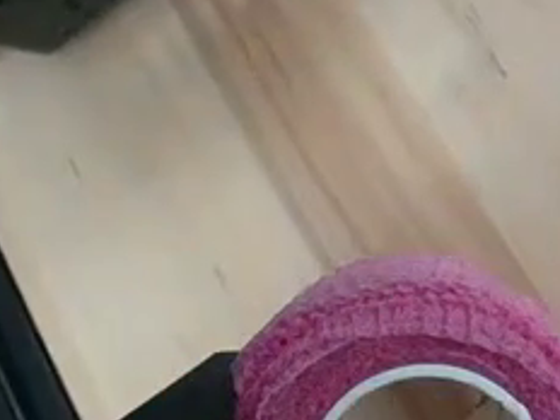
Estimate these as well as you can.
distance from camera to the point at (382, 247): 16 cm.
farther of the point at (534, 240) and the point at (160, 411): The point at (534, 240).
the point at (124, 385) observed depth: 17 cm.
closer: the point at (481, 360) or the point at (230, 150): The point at (481, 360).
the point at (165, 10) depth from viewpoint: 18 cm.
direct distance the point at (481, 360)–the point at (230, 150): 9 cm.
